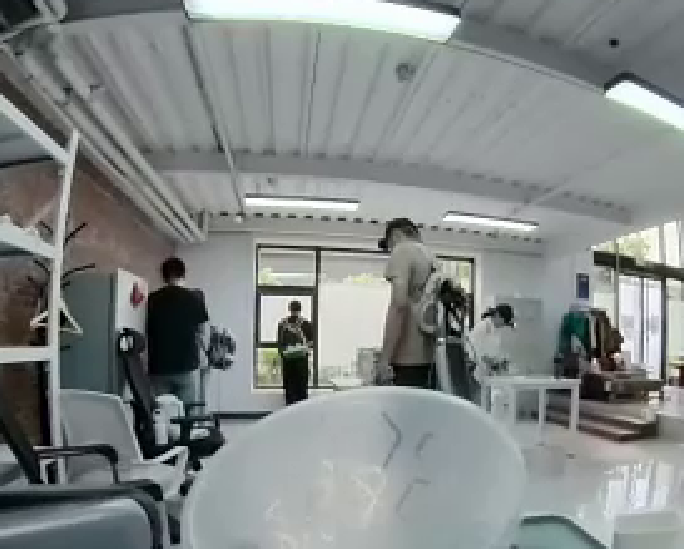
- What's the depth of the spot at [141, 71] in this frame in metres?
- 2.48 metres
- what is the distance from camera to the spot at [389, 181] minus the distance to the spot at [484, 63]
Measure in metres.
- 1.49 metres
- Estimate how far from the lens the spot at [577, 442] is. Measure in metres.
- 3.47 metres
